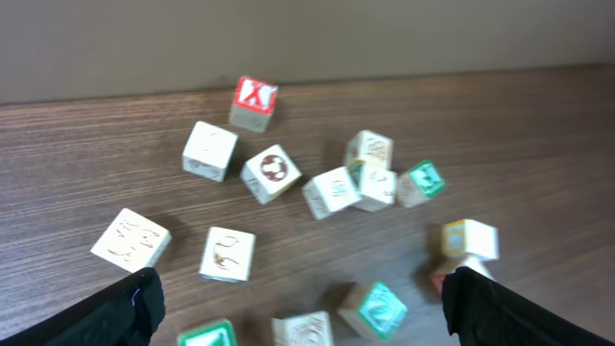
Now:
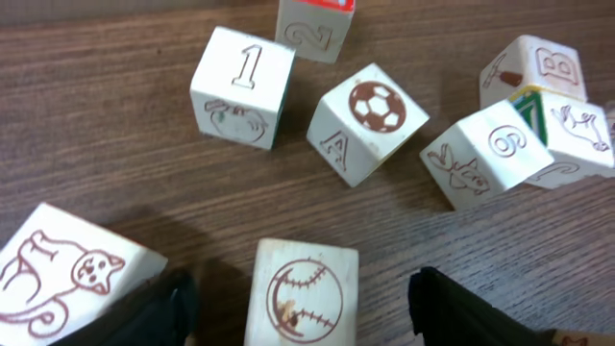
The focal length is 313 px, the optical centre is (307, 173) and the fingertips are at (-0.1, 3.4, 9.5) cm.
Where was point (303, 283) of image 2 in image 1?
[227, 246]
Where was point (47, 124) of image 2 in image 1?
[101, 160]
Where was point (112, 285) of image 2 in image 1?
[154, 244]
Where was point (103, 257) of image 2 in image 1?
[150, 232]
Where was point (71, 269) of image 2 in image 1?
[138, 236]
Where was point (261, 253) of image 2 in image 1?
[210, 232]
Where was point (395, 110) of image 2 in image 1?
[283, 170]
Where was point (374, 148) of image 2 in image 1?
[269, 188]
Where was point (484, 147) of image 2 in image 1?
[325, 191]
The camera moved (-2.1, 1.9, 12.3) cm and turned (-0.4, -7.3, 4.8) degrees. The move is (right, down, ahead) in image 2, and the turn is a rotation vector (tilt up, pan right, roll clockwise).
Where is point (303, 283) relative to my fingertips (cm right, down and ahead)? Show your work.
In image 1: (227, 246)
Lens distortion: small
With the camera's turn undone = (227, 246) rotated by (0.4, 7.3, -4.8) degrees = (274, 247)
Disparity in y = 247 − 283 = -36 px
Pixels from centre = 247 − 173 = 74 px
Depth = (focal length × move down − pixels from centre × move ahead) ÷ disparity = (313 × 1.9 − 74 × 12.3) ÷ (-36) = (594.7 − 910.2) ÷ (-36) = -315.5 ÷ (-36) = 8.8 cm
Right of the camera = (x − centre x) × depth ÷ focal length = (303 − 307) × 8.8 ÷ 313 = -0.1 cm
Down from the camera = (y − centre y) × depth ÷ focal length = (283 − 173) × 8.8 ÷ 313 = 3.1 cm
Offset = (right, down, depth) − fingertips = (-0.1, 3.1, 8.8) − (-0.1, 3.4, 9.5) = (0.0, -0.3, -0.7) cm
Between the fingers? yes
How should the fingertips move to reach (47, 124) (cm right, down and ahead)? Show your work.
In image 1: (101, 160)
Lens distortion: small
With the camera's turn undone = (101, 160) rotated by (0.4, 7.3, -4.8) degrees = (154, 173)
Disparity in x = 154 − 47 = 107 px
Pixels from centre = 154 − 307 = -153 px
Depth = (focal length × move right − pixels from centre × move ahead) ÷ disparity = (313 × (-2.1) − (-153) × 12.3) ÷ 107 = (-657.3 − (-1881.9)) ÷ 107 = 1224.6 ÷ 107 = 11.4 cm
Right of the camera = (x − centre x) × depth ÷ focal length = (47 − 307) × 11.4 ÷ 313 = -9.5 cm
Down from the camera = (y − centre y) × depth ÷ focal length = (124 − 173) × 11.4 ÷ 313 = -1.8 cm
Offset = (right, down, depth) − fingertips = (-9.5, -1.8, 11.4) − (-0.1, 3.4, 9.5) = (-9.4, -5.2, 1.9) cm
Between the fingers? no
